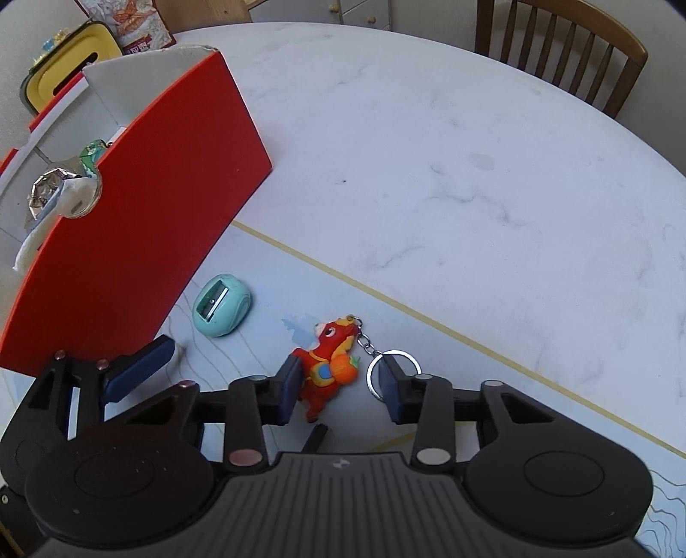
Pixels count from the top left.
camera-to-spot at pixel (377, 80) distance: 260 mm
the spot at pixel (302, 180) depth: 223 mm
depth to the spot at pixel (104, 338): 151 mm
lens-to-spot at pixel (263, 296) distance: 194 mm
